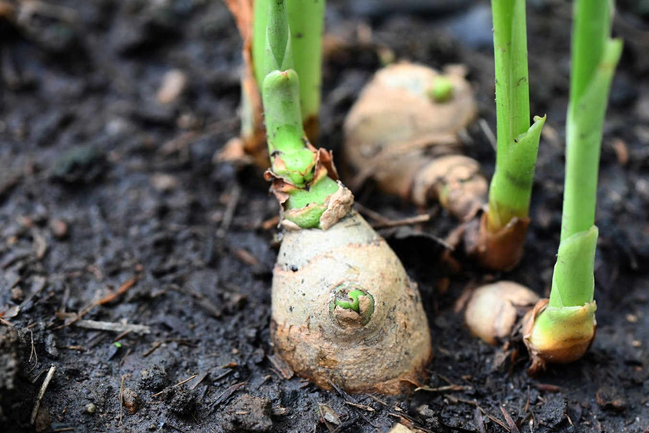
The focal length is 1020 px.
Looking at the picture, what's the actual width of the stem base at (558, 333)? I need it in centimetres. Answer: Something like 2.0 centimetres.
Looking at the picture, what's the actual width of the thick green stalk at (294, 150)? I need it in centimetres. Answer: Something like 1.2 centimetres.
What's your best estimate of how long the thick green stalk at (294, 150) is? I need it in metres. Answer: Maybe 0.047 metres.
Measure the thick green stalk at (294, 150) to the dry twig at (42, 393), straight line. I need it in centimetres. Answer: I'd say 9.8 centimetres.
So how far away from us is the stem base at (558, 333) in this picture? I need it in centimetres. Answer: It's 29.0 centimetres away.
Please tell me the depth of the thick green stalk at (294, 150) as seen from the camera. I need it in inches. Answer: About 11.9 inches.
